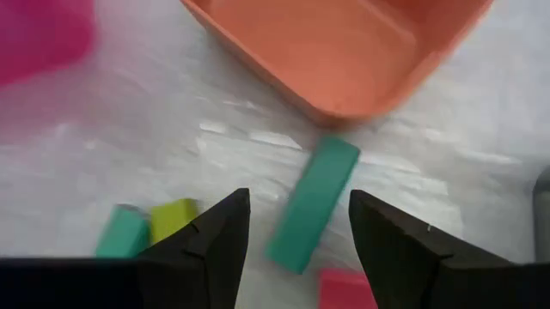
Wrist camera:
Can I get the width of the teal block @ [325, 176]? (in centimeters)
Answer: 2.4 centimeters.
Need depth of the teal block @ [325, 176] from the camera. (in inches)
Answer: 6.3 inches.
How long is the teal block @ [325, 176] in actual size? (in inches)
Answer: 3.1 inches.
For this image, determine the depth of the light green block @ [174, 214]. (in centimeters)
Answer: 16.5 centimeters.
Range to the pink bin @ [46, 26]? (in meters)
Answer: 0.173 meters.
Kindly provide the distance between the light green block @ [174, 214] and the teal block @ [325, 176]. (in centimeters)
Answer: 9.1 centimeters.
